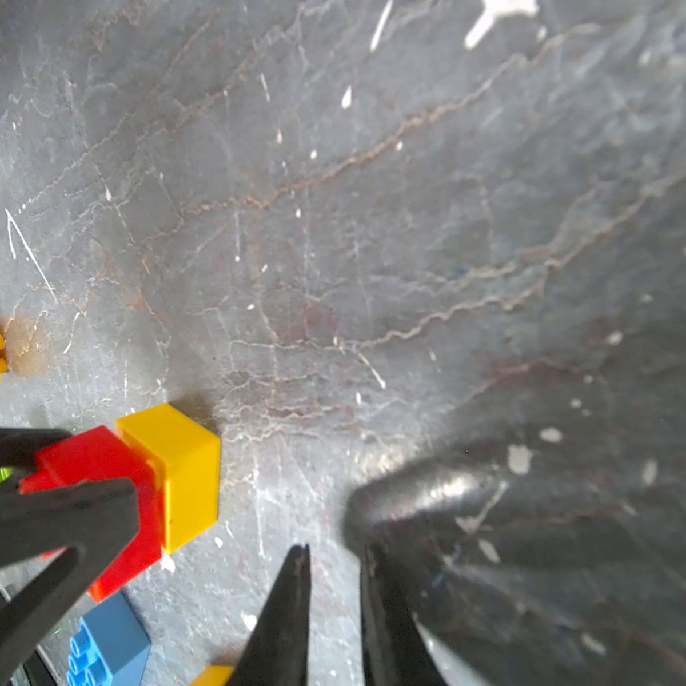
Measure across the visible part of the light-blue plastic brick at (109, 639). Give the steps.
Physical size: about 3.6 cm
Edges: (70, 639), (148, 639)
Size in pixels = 148 - 70 = 78 px
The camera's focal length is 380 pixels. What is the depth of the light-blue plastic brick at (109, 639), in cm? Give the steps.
Distance from the camera = focal length * physical size / size in pixels = 380 * 3.6 / 78 = 17.5 cm
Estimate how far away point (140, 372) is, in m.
0.15
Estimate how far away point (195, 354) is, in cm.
12.8
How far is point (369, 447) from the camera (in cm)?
9.2
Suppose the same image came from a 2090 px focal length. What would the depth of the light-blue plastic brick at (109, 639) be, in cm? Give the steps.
Distance from the camera = focal length * physical size / size in pixels = 2090 * 3.6 / 78 = 96.5 cm
